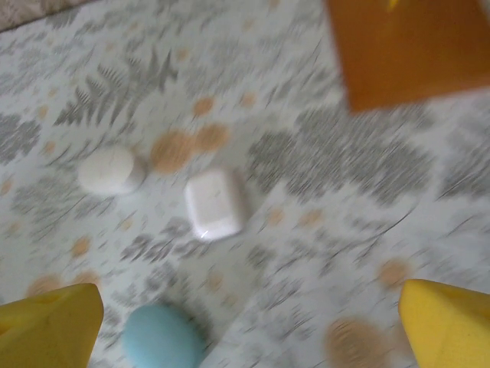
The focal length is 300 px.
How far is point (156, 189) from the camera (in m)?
0.275
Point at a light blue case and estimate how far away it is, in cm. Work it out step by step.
Pixel: (161, 340)
Edges: (121, 335), (201, 335)
Apparent size = 201 − 121 = 80 px
True size ≈ 5.6 cm
Depth = focal length × true size / apparent size = 300 × 5.6 / 80 = 21.0 cm
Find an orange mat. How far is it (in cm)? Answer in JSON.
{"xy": [413, 46], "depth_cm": 24.5}
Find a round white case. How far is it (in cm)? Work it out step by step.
Pixel: (111, 170)
Edges: (108, 148), (116, 195)
Apparent size = √((116 − 108)² + (195 − 148)²) = 48 px
True size ≈ 4.4 cm
Depth = focal length × true size / apparent size = 300 × 4.4 / 48 = 27.5 cm
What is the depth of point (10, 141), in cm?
35.2
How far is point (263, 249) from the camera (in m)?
0.230
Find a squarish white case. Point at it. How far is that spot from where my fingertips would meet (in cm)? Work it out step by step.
Where the fingertips would meet: at (251, 297), depth ≈ 9.3 cm
Squarish white case: at (216, 203), depth ≈ 23.0 cm
Ahead = object depth − fingertip depth = 23.0 − 9.3 = 13.7 cm
Right of the fingertips ≈ -2.5 cm
Down from the fingertips ≈ -2.0 cm
Straight-line distance = √(ahead² + right² + down²) = √(13.7² + (-2.5)² + (-2.0)²) = 14.1 cm
